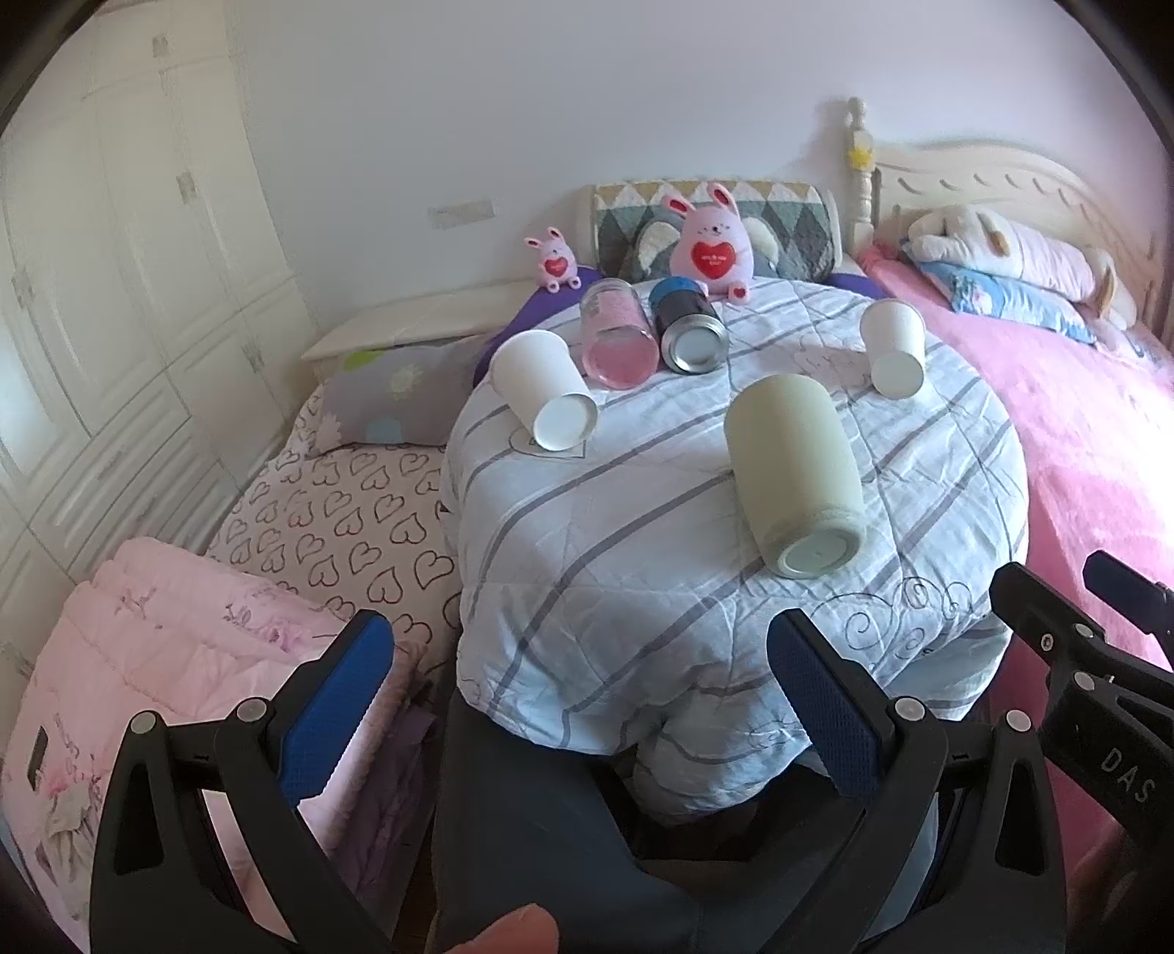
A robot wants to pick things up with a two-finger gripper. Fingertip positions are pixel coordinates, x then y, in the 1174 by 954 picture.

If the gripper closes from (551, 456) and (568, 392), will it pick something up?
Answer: No

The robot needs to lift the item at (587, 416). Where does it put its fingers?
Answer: [[495, 405], [590, 374]]

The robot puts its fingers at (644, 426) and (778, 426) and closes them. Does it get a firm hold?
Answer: No

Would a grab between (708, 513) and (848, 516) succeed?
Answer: No

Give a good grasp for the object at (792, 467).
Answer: [[726, 478], [864, 465]]

